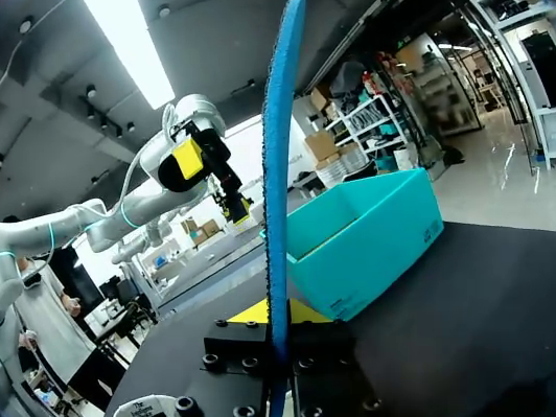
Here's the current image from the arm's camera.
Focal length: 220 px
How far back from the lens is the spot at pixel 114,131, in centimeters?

Its depth is about 275 cm.

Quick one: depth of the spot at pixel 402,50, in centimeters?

Approximately 339 cm.

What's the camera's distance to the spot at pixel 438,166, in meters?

I'd say 2.45 m.

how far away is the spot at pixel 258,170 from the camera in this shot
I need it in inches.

The spot at pixel 258,170 sits about 189 in away.

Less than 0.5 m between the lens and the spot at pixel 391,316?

Yes.

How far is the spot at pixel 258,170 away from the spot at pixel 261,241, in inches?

About 147 in apart.

